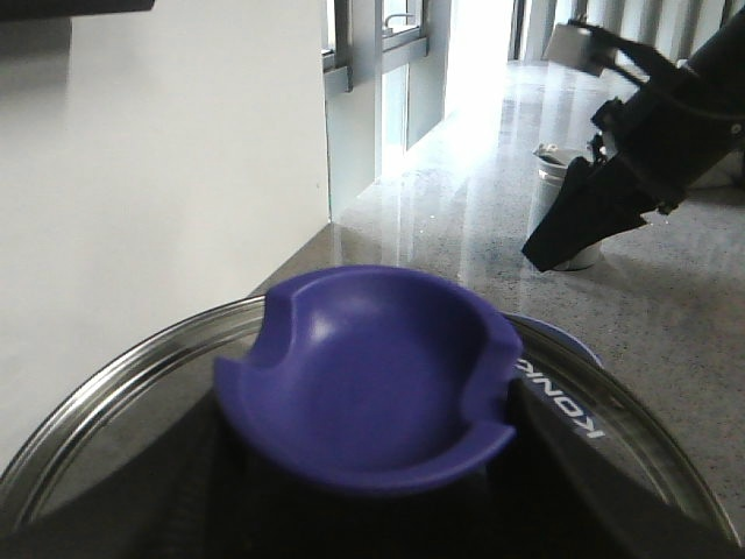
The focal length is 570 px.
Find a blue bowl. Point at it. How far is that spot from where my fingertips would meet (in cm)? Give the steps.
Where the fingertips would meet: pixel (371, 419), depth ≈ 11.6 cm
Blue bowl: pixel (368, 389), depth ≈ 11.4 cm
Ahead = object depth − fingertip depth = 11.4 − 11.6 = -0.2 cm
Right of the fingertips ≈ -0.1 cm
Down from the fingertips ≈ -0.7 cm
Total distance = √(ahead² + right² + down²) = √((-0.2)² + (-0.1)² + (-0.7)²) = 0.7 cm
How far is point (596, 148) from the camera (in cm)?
35.1
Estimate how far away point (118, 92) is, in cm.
40.6
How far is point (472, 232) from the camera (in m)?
0.778
